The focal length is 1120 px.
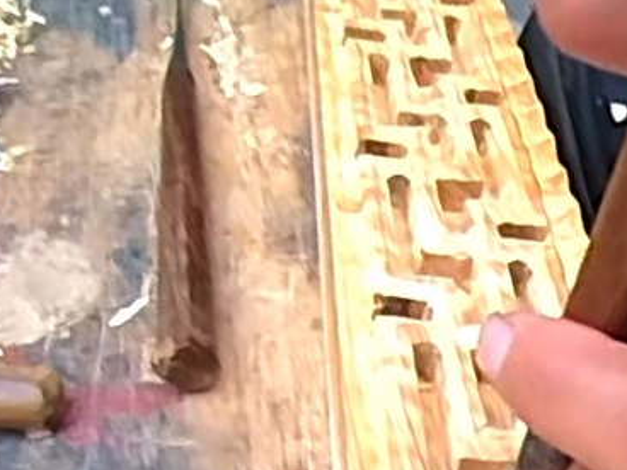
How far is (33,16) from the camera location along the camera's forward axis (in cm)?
49.5

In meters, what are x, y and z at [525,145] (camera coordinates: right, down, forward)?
(0.075, -0.031, 0.399)

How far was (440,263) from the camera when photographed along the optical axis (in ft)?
1.13

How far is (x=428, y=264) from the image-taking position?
0.34 m

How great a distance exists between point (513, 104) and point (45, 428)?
214 millimetres

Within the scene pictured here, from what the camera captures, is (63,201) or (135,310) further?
(63,201)

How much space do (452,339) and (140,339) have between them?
96 mm

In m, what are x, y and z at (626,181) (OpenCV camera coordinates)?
(0.048, -0.008, 0.174)

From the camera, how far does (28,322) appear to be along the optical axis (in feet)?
1.12

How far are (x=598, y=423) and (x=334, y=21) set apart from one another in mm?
315

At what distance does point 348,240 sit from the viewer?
0.35m

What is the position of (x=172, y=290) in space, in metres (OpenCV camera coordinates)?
(-0.041, 0.016, 0.327)

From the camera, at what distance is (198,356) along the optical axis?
0.31m

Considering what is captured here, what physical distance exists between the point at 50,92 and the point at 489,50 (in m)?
0.18

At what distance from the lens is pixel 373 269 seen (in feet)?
1.10

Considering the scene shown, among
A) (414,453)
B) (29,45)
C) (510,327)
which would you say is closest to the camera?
(510,327)

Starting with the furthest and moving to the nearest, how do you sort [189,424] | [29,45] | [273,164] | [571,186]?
[29,45]
[273,164]
[571,186]
[189,424]

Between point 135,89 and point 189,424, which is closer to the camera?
point 189,424

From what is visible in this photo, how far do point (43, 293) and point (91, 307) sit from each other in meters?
0.02

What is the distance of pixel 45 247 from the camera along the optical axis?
0.37 metres

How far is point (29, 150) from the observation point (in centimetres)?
41.2

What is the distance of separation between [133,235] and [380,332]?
10.7cm

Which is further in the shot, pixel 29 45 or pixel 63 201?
pixel 29 45
